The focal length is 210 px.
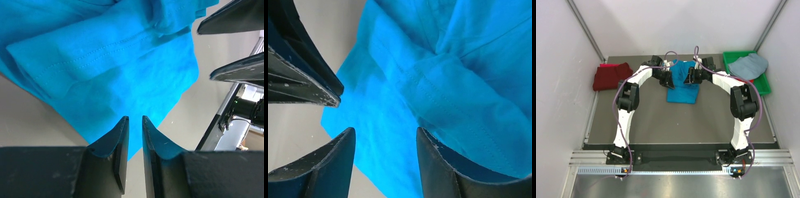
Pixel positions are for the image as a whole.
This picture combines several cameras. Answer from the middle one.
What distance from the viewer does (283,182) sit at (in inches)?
1.96

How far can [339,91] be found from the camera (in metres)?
0.212

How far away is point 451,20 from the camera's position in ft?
0.571

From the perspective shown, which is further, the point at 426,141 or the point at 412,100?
the point at 412,100

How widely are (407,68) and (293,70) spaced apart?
9.4 cm

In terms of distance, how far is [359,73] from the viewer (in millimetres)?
236

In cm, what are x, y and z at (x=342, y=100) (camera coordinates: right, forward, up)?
(-7.1, 25.2, -0.2)

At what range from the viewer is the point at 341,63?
27.4cm

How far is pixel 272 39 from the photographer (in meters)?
0.142

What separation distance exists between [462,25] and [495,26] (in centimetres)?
2.4

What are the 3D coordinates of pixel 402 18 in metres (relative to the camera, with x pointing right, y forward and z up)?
(0.002, 0.207, 0.080)

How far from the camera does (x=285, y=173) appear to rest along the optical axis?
6.8cm

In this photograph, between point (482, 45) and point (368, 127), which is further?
point (368, 127)

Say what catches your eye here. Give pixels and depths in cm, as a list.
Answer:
- cloth (459, 54): 17.5 cm

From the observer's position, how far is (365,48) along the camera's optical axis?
0.742 feet

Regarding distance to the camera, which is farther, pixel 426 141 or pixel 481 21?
pixel 481 21

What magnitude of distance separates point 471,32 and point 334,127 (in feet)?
0.638

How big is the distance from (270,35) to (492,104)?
6.39 inches
